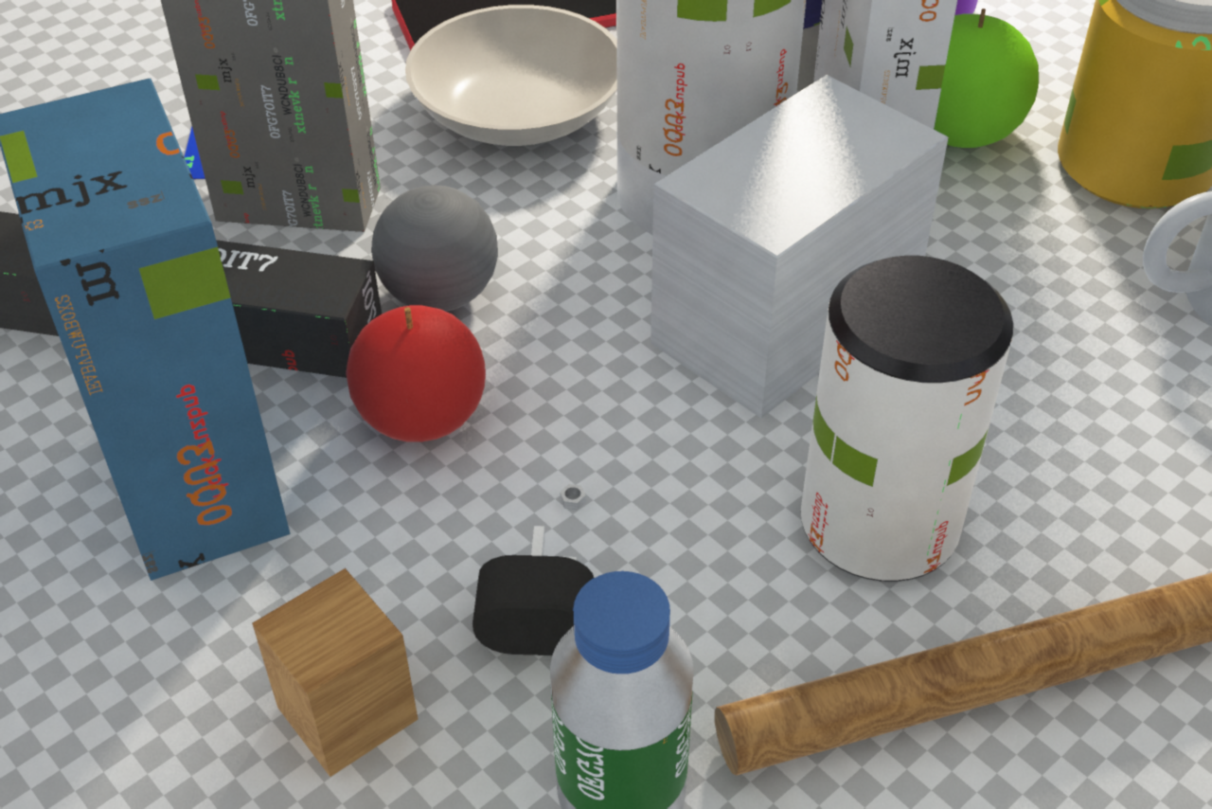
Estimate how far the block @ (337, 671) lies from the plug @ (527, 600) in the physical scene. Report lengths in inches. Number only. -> 3.2
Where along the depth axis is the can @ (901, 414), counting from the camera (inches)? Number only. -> 20.8
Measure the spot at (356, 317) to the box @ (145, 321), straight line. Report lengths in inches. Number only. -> 6.4
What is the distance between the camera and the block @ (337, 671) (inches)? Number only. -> 20.0
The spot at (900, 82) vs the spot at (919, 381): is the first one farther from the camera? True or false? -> True
